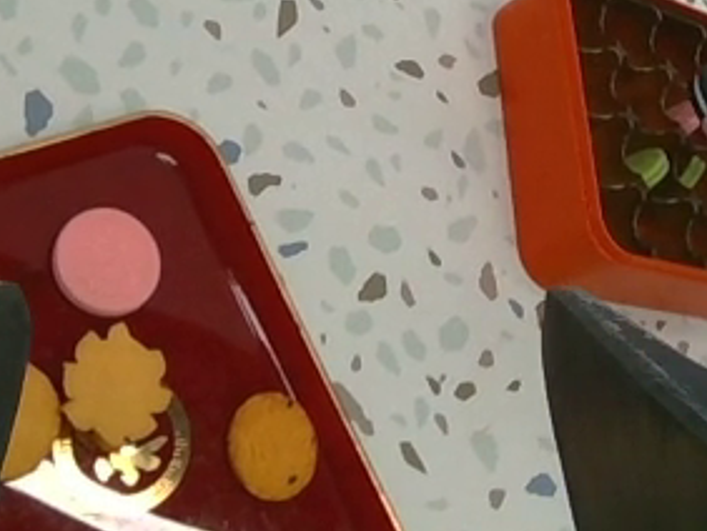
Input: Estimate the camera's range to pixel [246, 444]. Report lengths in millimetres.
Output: 406 millimetres, roughly.
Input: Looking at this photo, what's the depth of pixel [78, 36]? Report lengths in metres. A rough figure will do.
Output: Somewhere near 0.43 metres.
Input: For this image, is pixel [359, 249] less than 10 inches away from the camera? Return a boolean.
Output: false
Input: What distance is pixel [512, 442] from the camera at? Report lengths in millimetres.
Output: It's about 494 millimetres away.
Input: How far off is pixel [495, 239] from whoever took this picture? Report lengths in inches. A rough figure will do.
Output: About 21 inches.
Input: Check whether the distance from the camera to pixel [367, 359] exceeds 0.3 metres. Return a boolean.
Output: true
